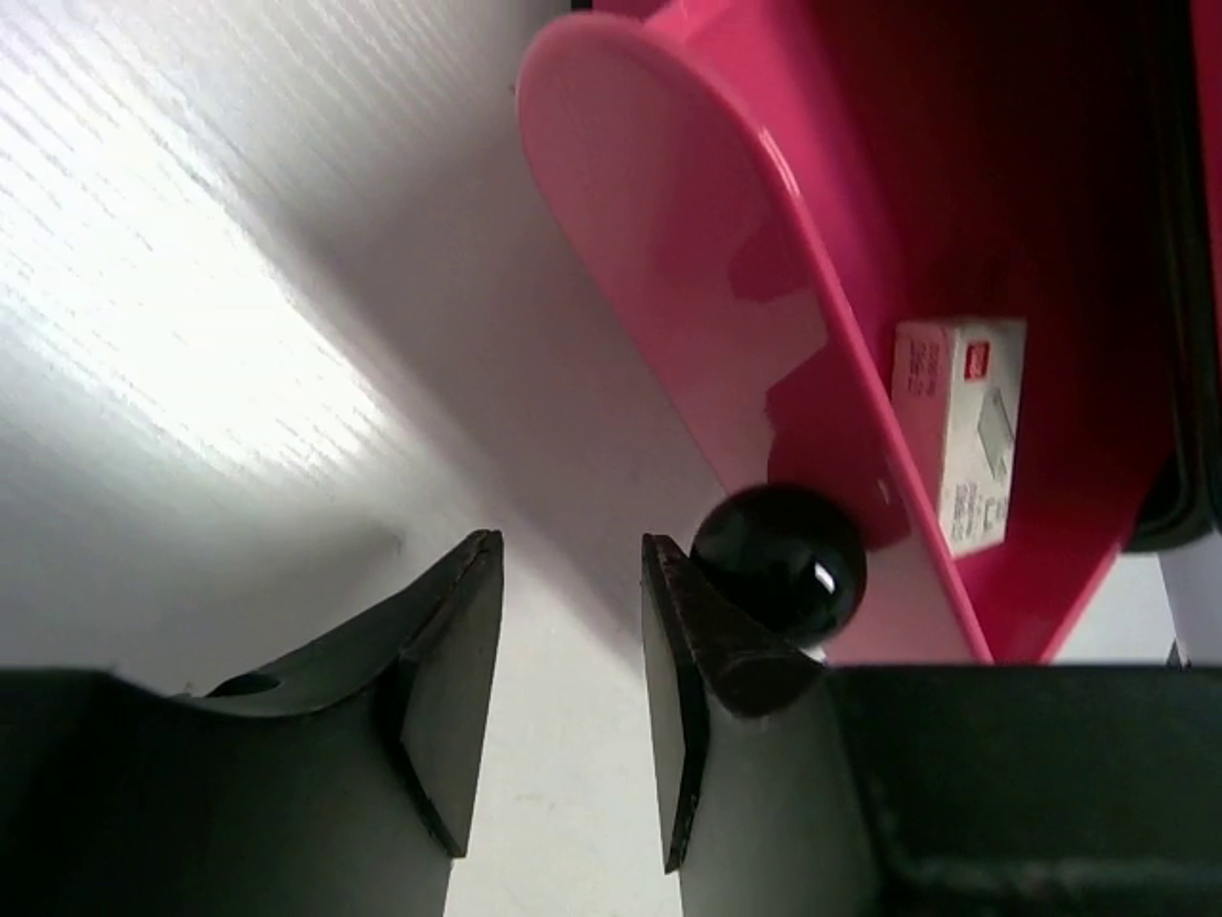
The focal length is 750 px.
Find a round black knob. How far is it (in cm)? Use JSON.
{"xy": [778, 549], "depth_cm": 12.4}
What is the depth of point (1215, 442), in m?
0.171
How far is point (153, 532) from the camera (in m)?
0.148
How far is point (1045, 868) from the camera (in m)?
0.029
